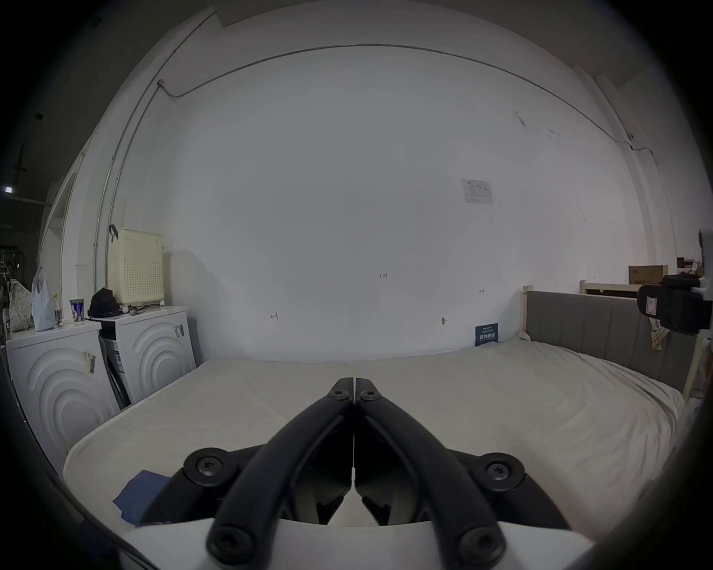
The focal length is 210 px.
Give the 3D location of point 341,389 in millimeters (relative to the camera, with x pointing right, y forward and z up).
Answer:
(-7, 94, -50)

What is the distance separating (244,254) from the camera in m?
1.158

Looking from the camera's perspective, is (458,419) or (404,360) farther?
(404,360)

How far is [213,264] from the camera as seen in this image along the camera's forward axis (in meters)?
1.164

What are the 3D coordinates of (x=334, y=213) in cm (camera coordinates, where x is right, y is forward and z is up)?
(-13.0, 114.5, 41.4)

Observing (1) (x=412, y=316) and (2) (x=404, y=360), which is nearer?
(2) (x=404, y=360)

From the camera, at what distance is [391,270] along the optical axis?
1150 mm

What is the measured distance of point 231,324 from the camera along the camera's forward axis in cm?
117.0

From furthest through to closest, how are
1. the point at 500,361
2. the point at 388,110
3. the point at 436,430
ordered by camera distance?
the point at 388,110, the point at 500,361, the point at 436,430

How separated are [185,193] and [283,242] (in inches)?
38.62

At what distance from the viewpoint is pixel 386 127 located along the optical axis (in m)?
1.117

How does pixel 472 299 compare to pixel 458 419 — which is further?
pixel 472 299

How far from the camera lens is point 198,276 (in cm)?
116.9

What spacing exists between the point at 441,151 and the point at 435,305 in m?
0.998

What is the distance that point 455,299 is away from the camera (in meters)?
1.150

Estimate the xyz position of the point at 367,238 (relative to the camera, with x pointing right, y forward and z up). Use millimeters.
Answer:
(59, 1147, 263)

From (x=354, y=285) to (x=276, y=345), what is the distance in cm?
58.3

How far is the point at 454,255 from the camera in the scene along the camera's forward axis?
45.09 inches

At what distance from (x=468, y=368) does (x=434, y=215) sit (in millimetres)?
851

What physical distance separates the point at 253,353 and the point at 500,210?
1.837 meters

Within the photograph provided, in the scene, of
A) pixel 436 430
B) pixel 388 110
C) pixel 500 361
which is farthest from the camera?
pixel 388 110

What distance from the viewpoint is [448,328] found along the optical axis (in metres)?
1.153

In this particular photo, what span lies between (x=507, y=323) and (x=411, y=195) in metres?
1.028
